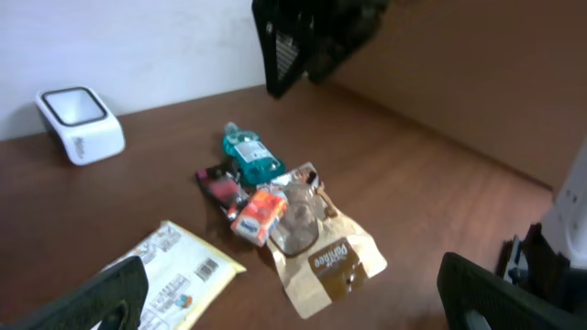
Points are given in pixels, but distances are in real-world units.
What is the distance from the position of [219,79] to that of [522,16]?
75.0cm

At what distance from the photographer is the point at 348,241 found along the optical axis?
0.43 metres

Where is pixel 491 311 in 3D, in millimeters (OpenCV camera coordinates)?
(48, 35, 71)

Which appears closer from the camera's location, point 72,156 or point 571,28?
point 72,156

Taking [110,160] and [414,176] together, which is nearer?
[110,160]

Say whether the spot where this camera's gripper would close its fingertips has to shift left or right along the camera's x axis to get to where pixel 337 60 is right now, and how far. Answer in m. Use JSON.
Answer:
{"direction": "right", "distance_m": 0.044}

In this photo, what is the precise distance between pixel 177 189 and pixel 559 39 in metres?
0.87

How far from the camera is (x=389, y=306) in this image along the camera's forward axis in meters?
0.40

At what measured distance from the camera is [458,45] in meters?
0.79

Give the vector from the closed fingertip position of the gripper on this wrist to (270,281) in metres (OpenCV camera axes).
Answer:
(-0.031, 0.122, 0.303)

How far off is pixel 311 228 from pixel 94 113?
1.365 ft

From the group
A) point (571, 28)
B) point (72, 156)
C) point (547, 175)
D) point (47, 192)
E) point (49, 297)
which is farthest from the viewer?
point (547, 175)

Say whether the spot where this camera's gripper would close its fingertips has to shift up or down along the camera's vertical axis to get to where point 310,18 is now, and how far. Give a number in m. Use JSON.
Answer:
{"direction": "up", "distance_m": 0.141}

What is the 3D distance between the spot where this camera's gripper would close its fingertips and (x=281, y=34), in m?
0.19

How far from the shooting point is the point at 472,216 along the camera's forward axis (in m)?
0.61

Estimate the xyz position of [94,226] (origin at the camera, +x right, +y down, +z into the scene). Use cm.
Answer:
(-27.6, 8.5, 41.0)

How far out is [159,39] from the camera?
2.055 ft

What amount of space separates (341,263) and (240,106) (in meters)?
0.52

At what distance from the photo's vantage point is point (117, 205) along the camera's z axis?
447 millimetres

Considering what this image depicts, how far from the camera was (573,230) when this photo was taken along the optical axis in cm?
29.7

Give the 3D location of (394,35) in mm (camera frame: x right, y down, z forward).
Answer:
(306, -396, 898)

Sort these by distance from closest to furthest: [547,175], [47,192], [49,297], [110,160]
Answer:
1. [49,297]
2. [47,192]
3. [110,160]
4. [547,175]

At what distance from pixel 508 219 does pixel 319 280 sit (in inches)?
18.83

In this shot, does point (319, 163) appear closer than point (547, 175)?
Yes

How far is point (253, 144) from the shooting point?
58.8cm

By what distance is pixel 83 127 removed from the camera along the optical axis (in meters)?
0.48

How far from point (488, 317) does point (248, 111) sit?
742 mm
